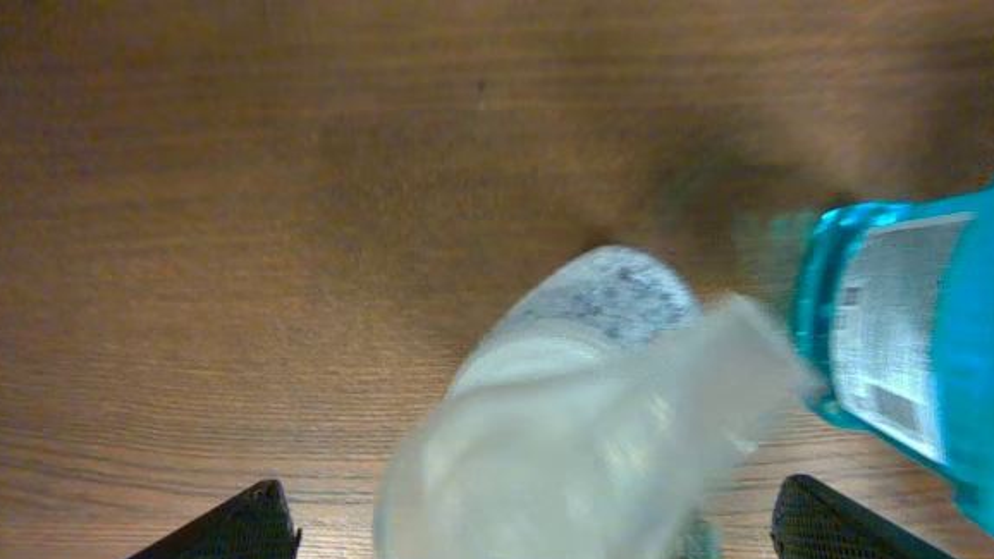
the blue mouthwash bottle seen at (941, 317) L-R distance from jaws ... right 9 cm
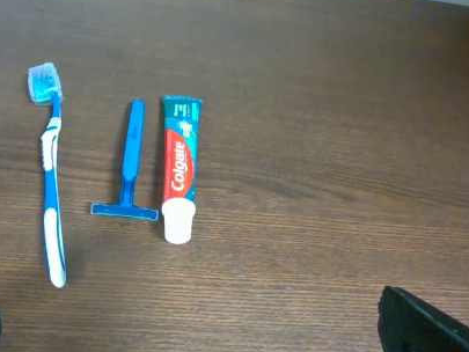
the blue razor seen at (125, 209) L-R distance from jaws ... left 4 cm
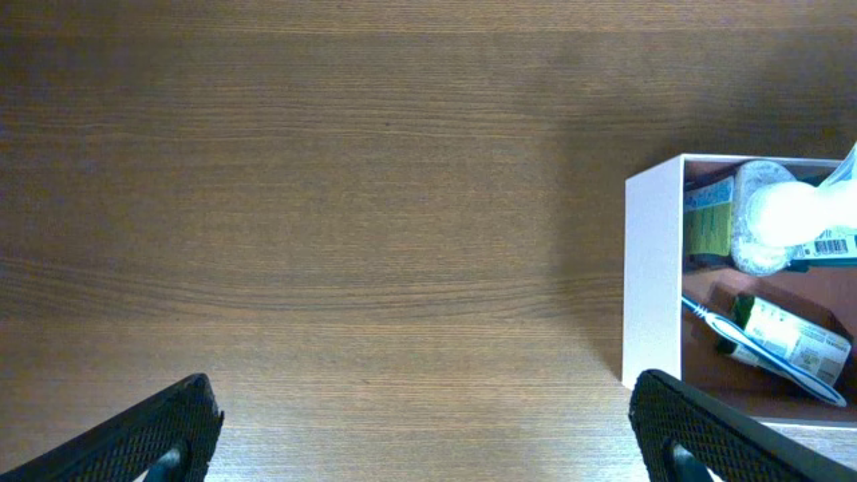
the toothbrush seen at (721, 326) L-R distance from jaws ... right 25 cm
